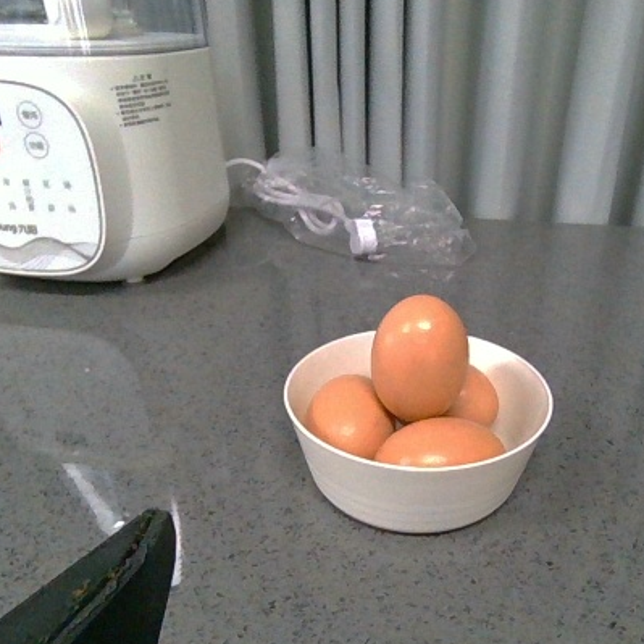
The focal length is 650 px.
Is the gripper going to be short of the white bowl @ column 401, row 499 even after moving 30 cm in the direction it points? Reply YES or NO. NO
